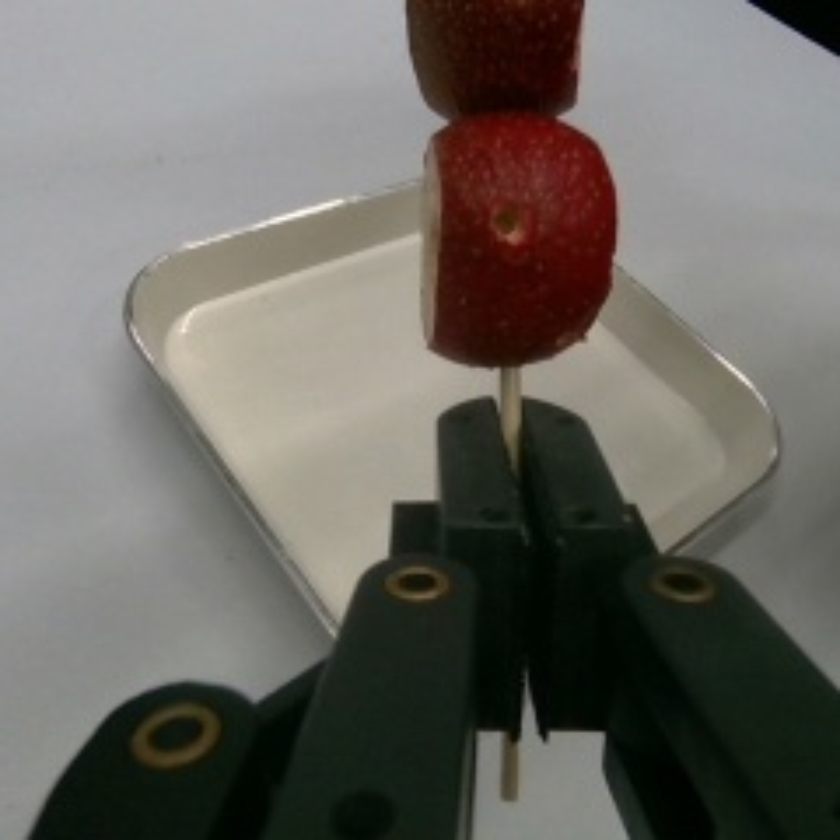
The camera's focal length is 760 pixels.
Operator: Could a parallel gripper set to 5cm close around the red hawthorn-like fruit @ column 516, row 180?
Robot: yes
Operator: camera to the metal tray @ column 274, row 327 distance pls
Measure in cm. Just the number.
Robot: 23.0
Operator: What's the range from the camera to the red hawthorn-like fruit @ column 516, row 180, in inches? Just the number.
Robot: 3.3
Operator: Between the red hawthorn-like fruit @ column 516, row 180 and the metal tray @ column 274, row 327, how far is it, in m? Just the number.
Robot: 0.158
